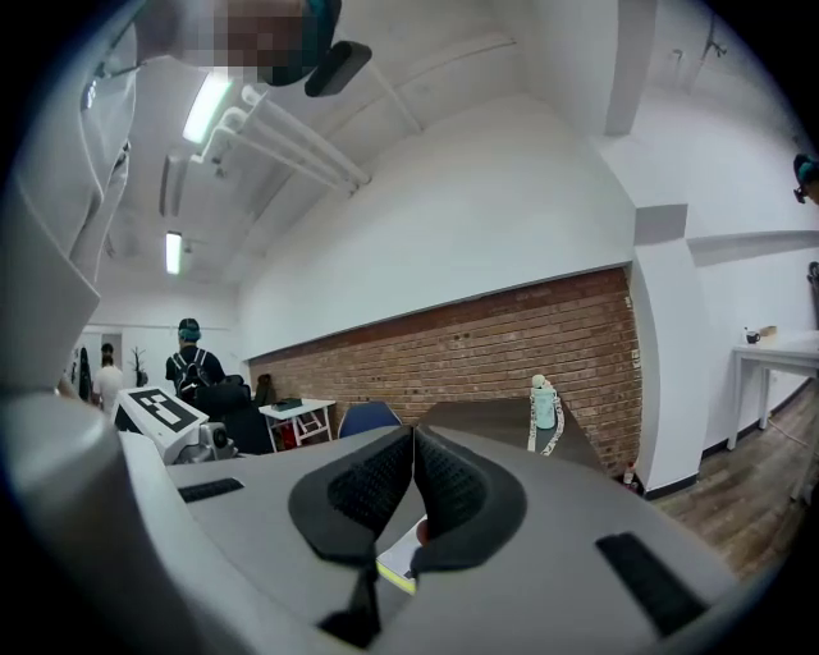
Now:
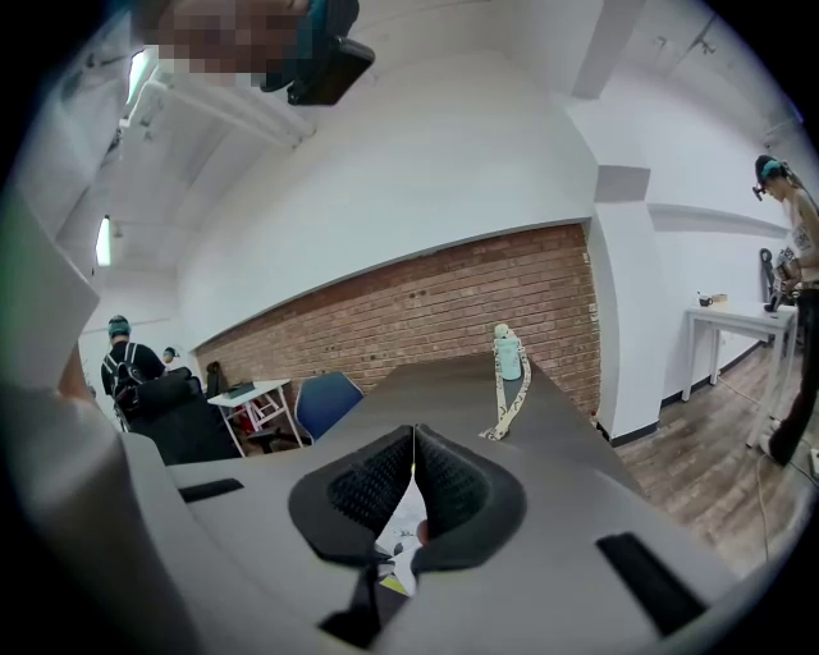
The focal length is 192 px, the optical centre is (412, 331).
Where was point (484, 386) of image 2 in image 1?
[517, 432]
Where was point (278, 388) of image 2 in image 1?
[323, 408]
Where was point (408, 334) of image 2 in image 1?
[451, 373]
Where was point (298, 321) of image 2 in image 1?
[350, 350]
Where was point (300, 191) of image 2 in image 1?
[357, 235]
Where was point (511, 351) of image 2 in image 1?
[546, 401]
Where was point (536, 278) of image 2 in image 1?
[578, 324]
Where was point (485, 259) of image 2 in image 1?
[528, 305]
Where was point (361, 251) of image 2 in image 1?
[411, 294]
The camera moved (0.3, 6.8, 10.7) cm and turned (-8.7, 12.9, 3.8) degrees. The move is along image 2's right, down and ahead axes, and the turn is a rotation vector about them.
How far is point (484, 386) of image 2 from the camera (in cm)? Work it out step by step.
Match in image 1: (517, 432)
Lens distortion: too large to triangulate
Estimated depth ≈ 78.4 cm
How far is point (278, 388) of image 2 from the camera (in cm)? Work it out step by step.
Match in image 1: (323, 408)
Lens distortion: too large to triangulate
Estimated depth ≈ 172.5 cm
